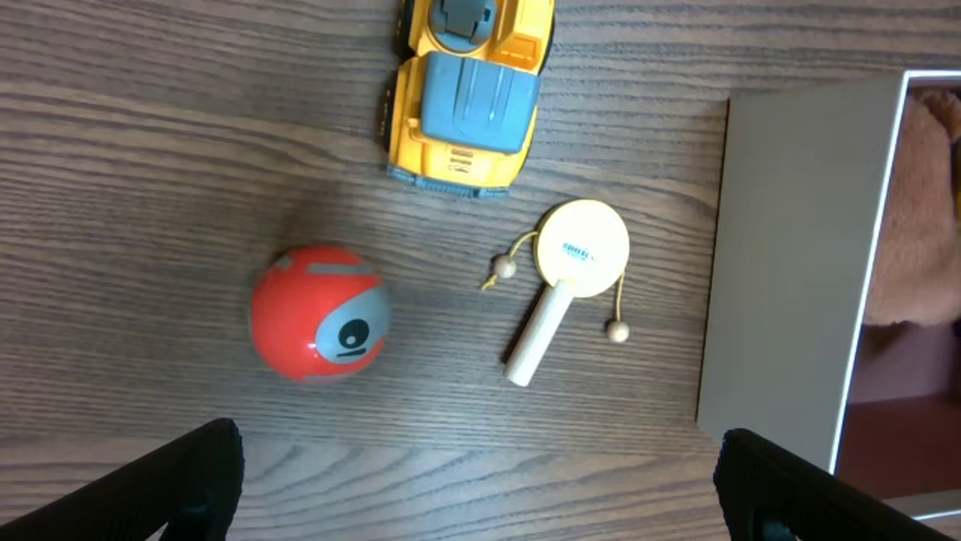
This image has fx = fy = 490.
From the camera's view, which side of the pale yellow disc toy should I push, right or left, to slide it toward the red ball? -> Right
Suppose the robot picks up the pale yellow disc toy, then the red ball. Which way does its hand move between the picks, right or left? -> Left
